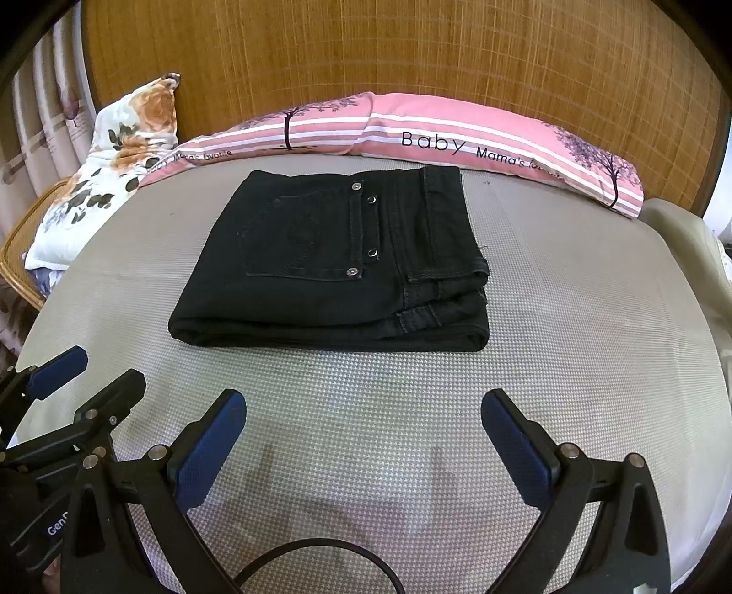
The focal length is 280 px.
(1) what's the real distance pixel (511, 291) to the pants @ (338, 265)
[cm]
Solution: 16.1 cm
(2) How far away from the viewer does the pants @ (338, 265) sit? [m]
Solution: 0.227 m
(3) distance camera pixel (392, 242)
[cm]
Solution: 23.5 cm
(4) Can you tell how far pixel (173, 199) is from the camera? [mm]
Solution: 387 mm
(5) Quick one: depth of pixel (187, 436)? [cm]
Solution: 6.9 cm
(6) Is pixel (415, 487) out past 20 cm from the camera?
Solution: No
